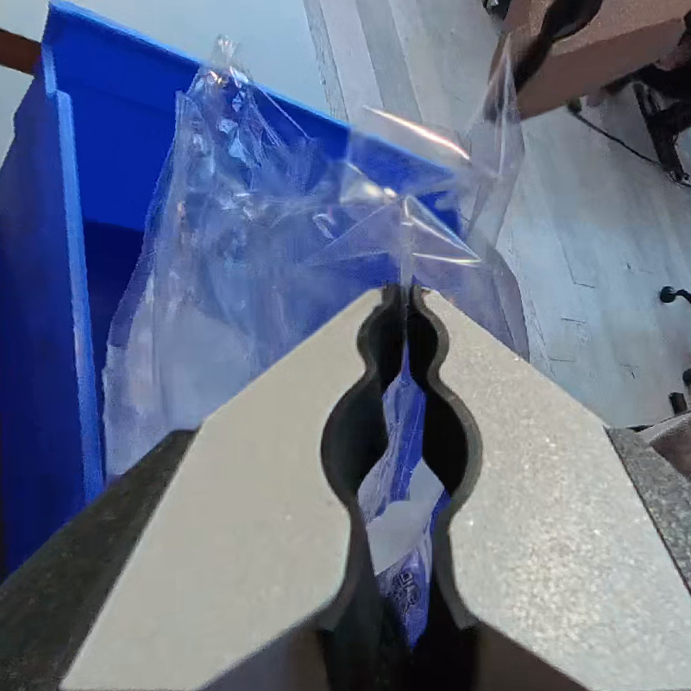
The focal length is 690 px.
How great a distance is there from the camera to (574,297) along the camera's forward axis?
236.9 centimetres

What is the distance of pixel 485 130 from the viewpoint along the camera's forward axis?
201mm

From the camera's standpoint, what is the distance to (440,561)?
2.97 inches

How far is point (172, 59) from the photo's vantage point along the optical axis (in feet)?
0.855

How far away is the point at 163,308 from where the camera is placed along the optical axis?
21.7cm

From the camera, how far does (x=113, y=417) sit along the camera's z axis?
0.692ft
